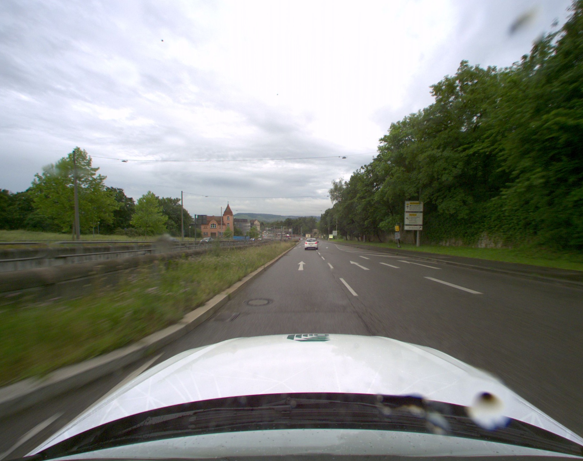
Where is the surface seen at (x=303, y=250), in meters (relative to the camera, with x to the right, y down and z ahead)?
(1.46, 2.33, 30.15)

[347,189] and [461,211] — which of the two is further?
[347,189]

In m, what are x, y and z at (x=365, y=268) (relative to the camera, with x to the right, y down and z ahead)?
(3.52, 1.80, 11.90)

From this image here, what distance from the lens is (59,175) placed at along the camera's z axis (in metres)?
33.7

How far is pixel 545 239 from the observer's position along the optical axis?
14075 millimetres

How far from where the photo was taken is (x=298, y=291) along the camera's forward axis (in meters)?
7.27

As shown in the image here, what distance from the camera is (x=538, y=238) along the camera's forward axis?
14.8 meters

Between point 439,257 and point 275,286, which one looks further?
point 439,257

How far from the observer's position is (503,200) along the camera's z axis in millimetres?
19013

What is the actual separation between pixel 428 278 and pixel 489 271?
3.96m

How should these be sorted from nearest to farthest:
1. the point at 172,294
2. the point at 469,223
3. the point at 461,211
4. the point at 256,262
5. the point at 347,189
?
the point at 172,294
the point at 256,262
the point at 461,211
the point at 469,223
the point at 347,189

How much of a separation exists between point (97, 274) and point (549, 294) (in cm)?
1029

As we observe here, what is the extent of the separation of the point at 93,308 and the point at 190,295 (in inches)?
72.7

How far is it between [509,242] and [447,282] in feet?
50.6

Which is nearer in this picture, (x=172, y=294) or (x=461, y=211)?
(x=172, y=294)

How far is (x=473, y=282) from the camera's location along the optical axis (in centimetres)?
773

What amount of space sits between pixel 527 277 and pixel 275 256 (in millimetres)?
13870

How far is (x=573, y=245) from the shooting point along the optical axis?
12.6 metres

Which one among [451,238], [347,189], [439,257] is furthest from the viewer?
[347,189]

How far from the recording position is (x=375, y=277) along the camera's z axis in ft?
30.8

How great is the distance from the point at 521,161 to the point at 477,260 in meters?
5.48

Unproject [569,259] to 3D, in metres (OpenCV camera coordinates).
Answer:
(13.55, 1.37, 11.71)

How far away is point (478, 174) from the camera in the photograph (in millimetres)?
31234
